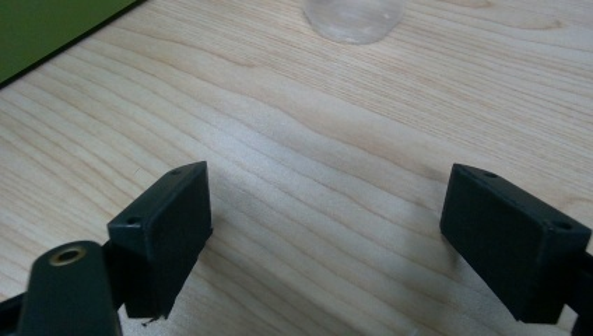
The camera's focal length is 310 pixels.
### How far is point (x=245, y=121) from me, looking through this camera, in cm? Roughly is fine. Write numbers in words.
Thirteen centimetres.

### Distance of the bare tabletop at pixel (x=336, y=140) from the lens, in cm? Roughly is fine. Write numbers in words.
Twelve centimetres.

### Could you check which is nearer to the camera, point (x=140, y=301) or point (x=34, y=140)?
Point (x=140, y=301).

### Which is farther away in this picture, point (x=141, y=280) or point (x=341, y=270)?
Point (x=341, y=270).

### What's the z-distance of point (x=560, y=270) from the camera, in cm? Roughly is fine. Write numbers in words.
Six centimetres.

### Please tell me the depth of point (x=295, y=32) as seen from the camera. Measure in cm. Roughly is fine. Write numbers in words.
Fifteen centimetres.

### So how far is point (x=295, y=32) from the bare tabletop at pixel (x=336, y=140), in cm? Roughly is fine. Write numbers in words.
Seven centimetres.

